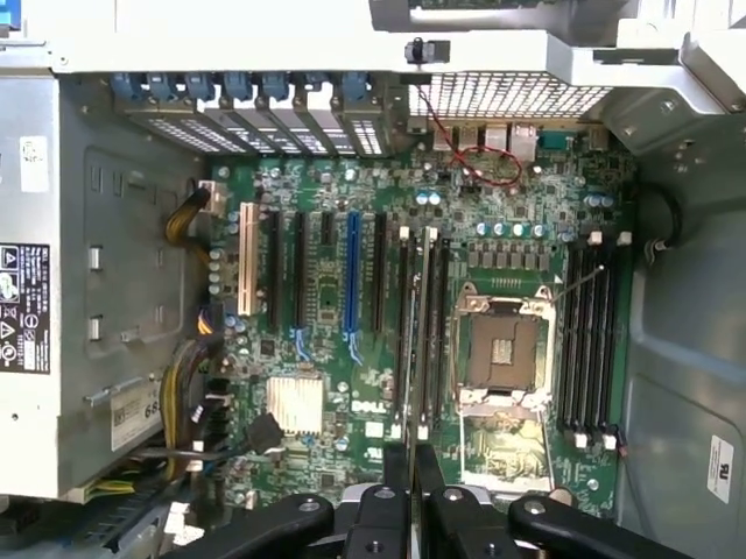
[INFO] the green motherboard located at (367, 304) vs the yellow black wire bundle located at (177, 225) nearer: The yellow black wire bundle.
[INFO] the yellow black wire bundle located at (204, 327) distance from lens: 334 mm.
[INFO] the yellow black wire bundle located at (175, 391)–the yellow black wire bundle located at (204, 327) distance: 59 mm.
